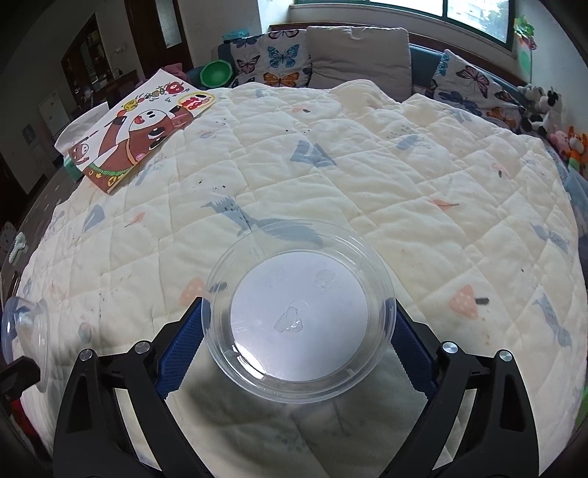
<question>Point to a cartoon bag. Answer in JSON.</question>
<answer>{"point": [136, 134]}</answer>
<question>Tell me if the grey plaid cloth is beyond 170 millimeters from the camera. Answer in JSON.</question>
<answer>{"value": null}</answer>
